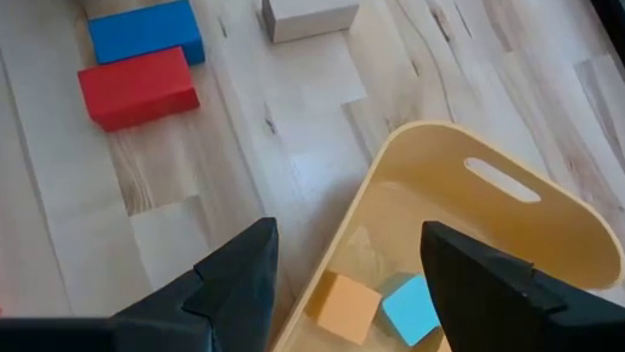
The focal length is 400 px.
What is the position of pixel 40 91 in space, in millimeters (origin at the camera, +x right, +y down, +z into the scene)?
(-171, -53, 245)

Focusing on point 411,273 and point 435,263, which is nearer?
point 435,263

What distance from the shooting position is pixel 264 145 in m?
0.26

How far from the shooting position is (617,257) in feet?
0.65

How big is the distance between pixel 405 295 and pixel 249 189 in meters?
0.11

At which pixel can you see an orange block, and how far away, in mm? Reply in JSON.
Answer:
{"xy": [347, 305], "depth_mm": 219}

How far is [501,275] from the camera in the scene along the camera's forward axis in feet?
0.23

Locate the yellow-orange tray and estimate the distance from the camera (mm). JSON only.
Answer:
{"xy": [529, 207], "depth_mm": 223}

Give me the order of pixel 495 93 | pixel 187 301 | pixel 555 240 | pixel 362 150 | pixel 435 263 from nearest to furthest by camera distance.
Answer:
pixel 187 301
pixel 435 263
pixel 555 240
pixel 362 150
pixel 495 93

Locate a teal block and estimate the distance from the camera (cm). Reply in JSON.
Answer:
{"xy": [414, 307], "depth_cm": 22.3}

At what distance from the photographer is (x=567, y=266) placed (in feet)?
0.72

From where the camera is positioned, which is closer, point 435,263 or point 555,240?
point 435,263

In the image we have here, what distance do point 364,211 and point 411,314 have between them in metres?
0.07

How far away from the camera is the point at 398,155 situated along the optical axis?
8.70 inches

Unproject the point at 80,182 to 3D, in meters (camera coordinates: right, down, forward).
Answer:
(-0.141, 0.004, 0.239)

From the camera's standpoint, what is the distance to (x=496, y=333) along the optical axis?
0.229ft

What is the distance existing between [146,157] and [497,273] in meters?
0.23

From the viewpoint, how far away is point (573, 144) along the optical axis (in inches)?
11.77

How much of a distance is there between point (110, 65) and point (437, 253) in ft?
0.70

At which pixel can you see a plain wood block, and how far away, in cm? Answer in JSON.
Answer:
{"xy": [308, 7], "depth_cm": 25.5}

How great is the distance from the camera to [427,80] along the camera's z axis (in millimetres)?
290
